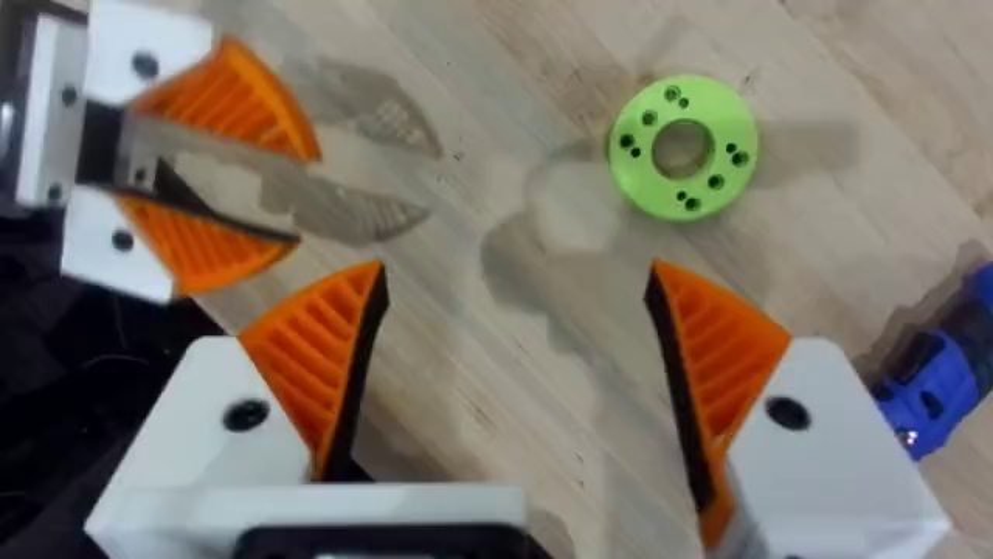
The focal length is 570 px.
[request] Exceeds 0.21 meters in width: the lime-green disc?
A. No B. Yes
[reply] A. No
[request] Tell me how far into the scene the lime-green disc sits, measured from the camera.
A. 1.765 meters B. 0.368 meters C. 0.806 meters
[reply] B. 0.368 meters
